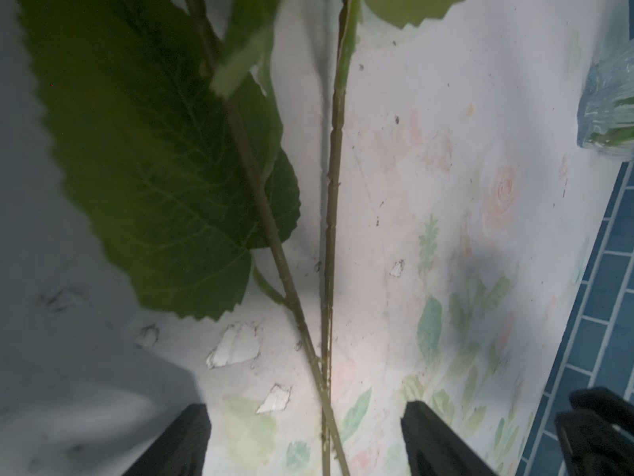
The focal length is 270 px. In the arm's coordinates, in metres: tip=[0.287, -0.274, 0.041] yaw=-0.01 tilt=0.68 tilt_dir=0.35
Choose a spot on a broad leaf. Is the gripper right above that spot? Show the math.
Broad leaf: pixel (143, 147)
Where the gripper would land: (272, 371)
Error right in the image ≈ -0.037 m
Error up in the image ≈ 0.081 m
Image right, in the arm's axes = (cos(yaw), sin(yaw)) = (cos(-0.01), sin(-0.01)) = (1.000, -0.010)
Image up, in the arm's axes = (-sin(yaw), cos(yaw)) = (0.010, 1.000)
Move = error right * image right + error up * image up = -0.037 * (1.000, -0.010) + 0.081 * (0.010, 1.000) = (-0.036, 0.081) m
Goal = tip + move = (0.287, -0.274) + (-0.036, 0.081) = (0.251, -0.193) m
Distance to move = sqrt((-0.036)^2 + 0.081^2) = 0.089 m
Lined up (within 0.02 m)? 0.089 >= 0.02, so no
